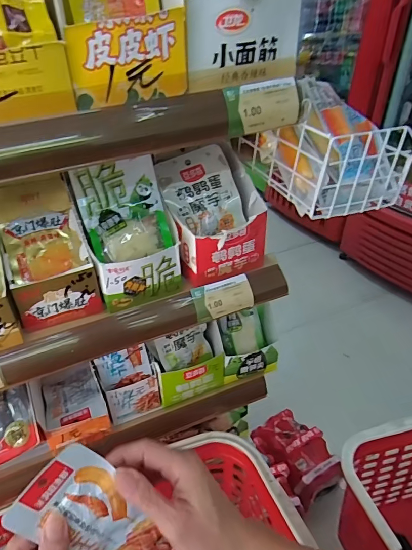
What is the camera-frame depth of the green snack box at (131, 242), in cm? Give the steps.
Edges: (107, 161), (150, 300)
Actual size across the line of sight ≈ 15.5 cm
Size in the image = √((150 - 107)² + (300 - 161)²) = 145 px
Focal length ≈ 360 px
Depth = focal length · actual size / size in the image = 360 · 15.5 / 145 = 38.5 cm
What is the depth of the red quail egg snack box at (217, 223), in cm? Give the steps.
Edges: (198, 148), (235, 275)
Actual size across the line of sight ≈ 15.9 cm
Size in the image = √((235 - 198)² + (275 - 148)²) = 132 px
Depth = focal length · actual size / size in the image = 360 · 15.9 / 132 = 43.4 cm
